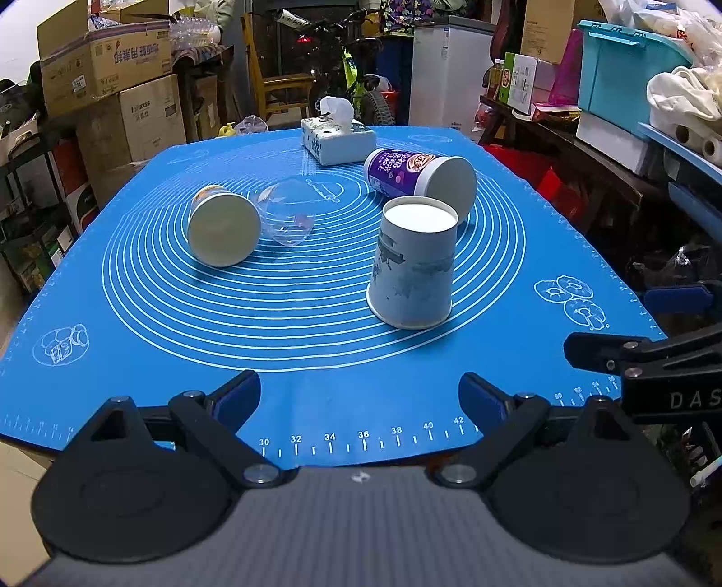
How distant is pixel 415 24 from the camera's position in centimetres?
148.6

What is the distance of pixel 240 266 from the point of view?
11.74 inches

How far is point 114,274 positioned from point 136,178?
32.8cm

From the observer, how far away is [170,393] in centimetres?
19.6

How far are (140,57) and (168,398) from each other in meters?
1.172

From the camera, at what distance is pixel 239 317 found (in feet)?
0.822

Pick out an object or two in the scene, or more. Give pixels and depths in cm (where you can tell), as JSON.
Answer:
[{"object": "tissue box", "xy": [337, 140], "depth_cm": 45.7}, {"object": "clear plastic cup", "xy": [289, 217]}, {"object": "purple cup", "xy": [418, 174], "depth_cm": 31.1}, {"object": "blue mat", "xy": [316, 352], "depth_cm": 22.7}, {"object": "yellowish cup", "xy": [221, 226], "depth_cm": 27.4}]

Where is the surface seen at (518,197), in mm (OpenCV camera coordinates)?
(219, -136, 423)

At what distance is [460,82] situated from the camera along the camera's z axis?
127.9 centimetres

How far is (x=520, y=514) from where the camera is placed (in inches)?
1.75

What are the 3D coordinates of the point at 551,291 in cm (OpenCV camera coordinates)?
(17.5, -0.4, 27.8)

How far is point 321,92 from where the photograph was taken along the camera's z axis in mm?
1580

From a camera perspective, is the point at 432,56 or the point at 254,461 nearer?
the point at 254,461

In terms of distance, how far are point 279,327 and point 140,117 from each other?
3.494ft

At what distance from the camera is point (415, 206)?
8.81 inches

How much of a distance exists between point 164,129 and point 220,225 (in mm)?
1072

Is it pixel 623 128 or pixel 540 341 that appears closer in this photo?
pixel 540 341
